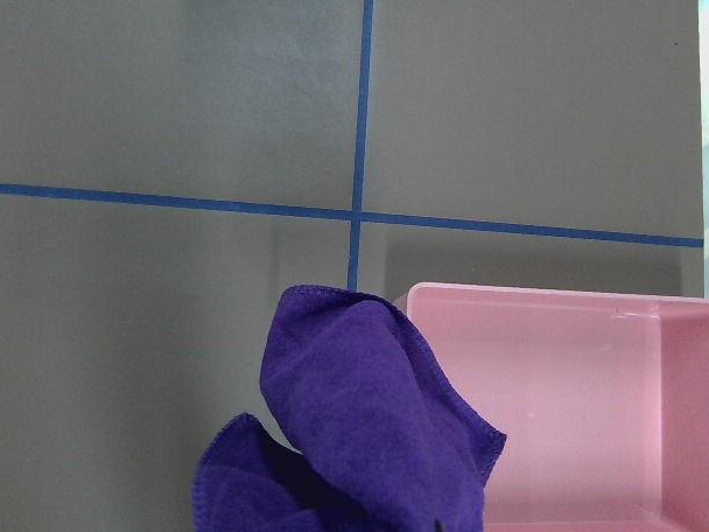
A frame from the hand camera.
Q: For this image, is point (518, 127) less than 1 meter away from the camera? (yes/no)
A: yes
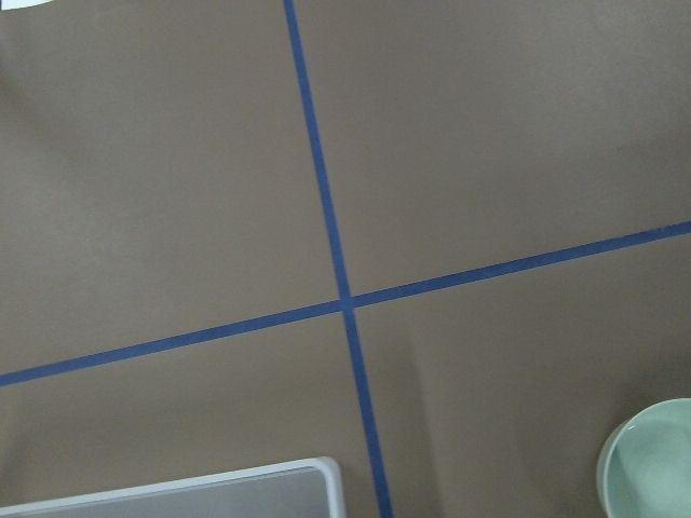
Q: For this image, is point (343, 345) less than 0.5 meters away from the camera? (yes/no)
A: yes
